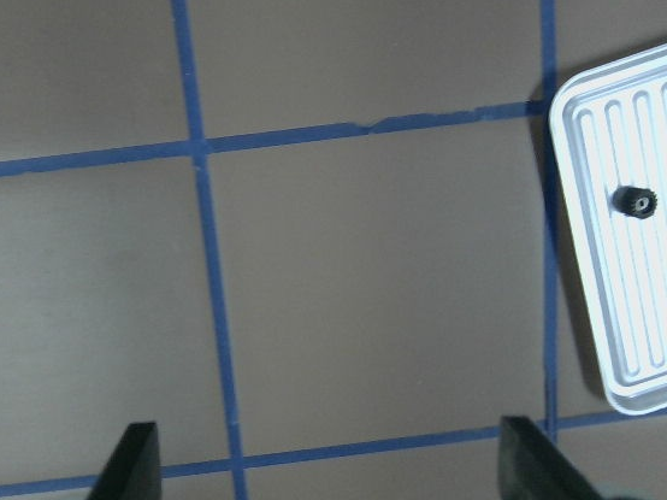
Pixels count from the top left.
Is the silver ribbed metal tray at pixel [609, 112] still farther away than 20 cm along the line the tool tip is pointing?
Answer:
yes
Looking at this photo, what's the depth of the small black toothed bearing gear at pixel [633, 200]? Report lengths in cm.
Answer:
around 38.8 cm
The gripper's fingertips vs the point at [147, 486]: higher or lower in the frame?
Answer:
higher
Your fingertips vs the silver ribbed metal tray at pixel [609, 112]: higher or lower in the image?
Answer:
lower
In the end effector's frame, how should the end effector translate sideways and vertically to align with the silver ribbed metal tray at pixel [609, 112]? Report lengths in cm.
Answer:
right 21.2 cm / up 11.3 cm
